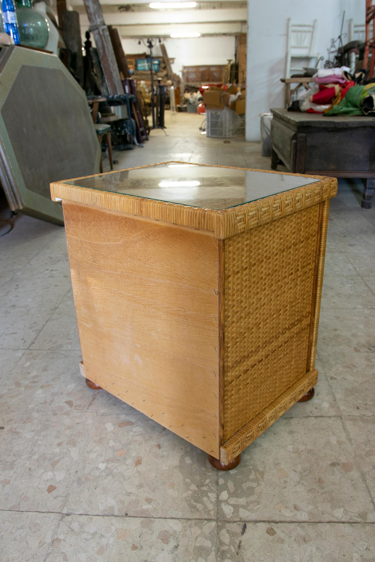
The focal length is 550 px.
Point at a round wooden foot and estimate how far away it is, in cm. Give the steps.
Location: (224, 466)
Endpoints: (208, 462), (239, 463)
Span in pixels = √((239 − 208)² + (463 − 462)²) = 31 px
Actual span ≈ 5.5 cm
Depth = focal length × actual span / span in pixels = 550 × 5.5 / 31 = 97.6 cm
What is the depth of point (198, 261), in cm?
86.7
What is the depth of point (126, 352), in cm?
107.6
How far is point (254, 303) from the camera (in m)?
0.941
